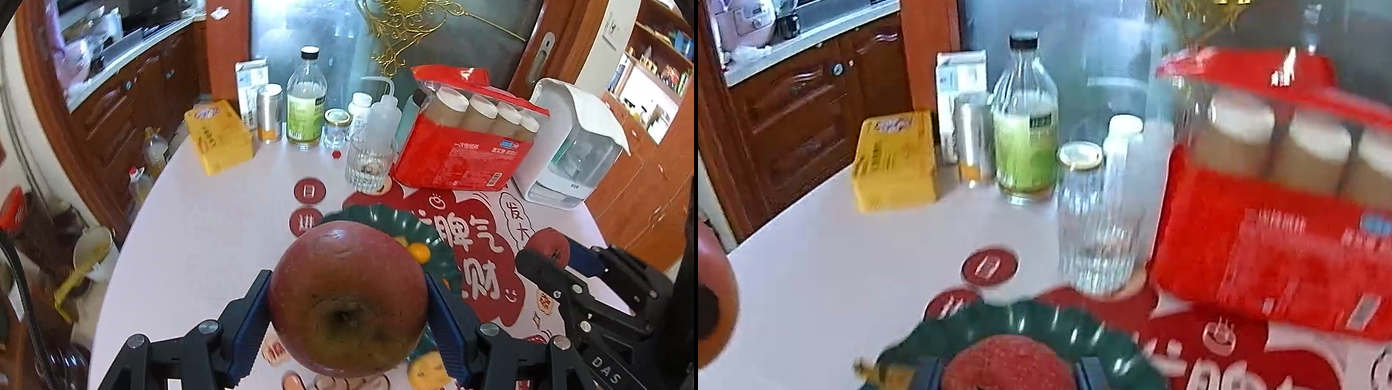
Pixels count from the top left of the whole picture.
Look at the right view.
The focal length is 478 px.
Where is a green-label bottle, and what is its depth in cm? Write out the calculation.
Pixel: (1025, 122)
Endpoints: (991, 118), (1058, 112)
Span in the image = sqrt((1058 - 991)^2 + (118 - 112)^2) = 67 px
Actual span: about 7.4 cm
Distance = focal length * actual span / span in the image = 478 * 7.4 / 67 = 52.8 cm
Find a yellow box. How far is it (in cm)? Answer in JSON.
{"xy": [897, 162], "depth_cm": 56.9}
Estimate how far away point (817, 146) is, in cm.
147.7
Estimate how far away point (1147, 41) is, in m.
0.506
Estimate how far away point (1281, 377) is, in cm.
36.1
